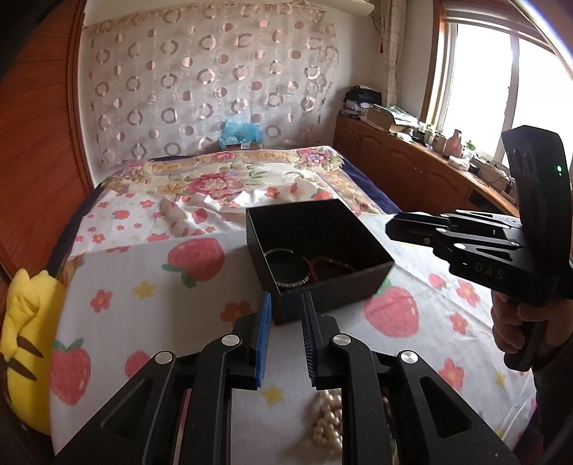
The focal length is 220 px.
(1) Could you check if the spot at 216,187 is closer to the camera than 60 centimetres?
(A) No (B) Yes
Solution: (A)
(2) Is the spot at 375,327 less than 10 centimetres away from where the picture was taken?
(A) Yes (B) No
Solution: (B)
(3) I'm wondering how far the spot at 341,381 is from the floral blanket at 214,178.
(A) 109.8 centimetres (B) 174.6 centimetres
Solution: (A)
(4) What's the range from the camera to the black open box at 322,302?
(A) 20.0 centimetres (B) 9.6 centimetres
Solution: (A)
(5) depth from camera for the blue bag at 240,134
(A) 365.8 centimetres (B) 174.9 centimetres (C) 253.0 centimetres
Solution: (B)
